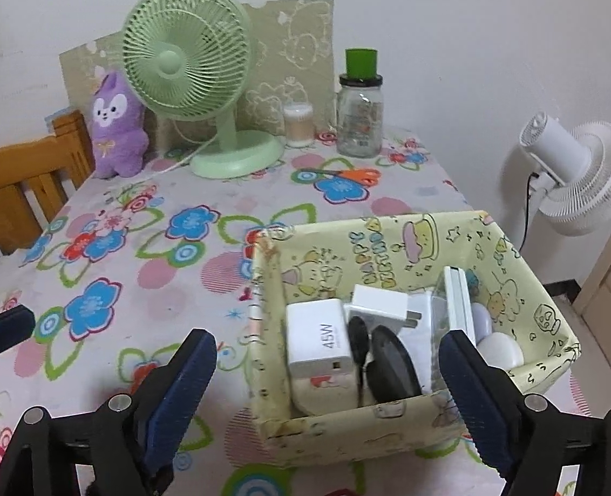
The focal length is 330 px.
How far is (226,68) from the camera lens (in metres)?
0.387

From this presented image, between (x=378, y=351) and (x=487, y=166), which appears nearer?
(x=378, y=351)

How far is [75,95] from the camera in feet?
1.822

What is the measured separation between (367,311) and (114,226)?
405 mm

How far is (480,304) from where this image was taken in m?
0.245

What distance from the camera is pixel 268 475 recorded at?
0.196 metres

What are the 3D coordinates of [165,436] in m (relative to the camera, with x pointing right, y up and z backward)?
(-0.038, -0.050, -0.073)

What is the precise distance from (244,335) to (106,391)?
0.485 ft

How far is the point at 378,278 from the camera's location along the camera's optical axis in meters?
0.280

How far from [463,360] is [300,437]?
0.083 metres

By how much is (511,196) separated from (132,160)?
926mm

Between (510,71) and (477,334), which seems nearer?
(477,334)

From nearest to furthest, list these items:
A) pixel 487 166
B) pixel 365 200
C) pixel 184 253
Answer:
pixel 184 253, pixel 365 200, pixel 487 166

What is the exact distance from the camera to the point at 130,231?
1.432 ft

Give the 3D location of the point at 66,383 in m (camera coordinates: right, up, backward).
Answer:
(-0.243, -0.135, -0.250)

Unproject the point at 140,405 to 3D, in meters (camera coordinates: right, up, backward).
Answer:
(-0.044, -0.041, -0.073)

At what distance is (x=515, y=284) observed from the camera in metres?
0.207

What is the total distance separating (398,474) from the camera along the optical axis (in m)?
0.189

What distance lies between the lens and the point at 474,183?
2.469 ft

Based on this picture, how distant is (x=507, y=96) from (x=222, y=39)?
0.628 m

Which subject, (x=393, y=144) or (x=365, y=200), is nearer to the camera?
(x=365, y=200)

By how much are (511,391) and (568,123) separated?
921mm

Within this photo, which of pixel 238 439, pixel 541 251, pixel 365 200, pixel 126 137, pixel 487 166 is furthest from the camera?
pixel 541 251
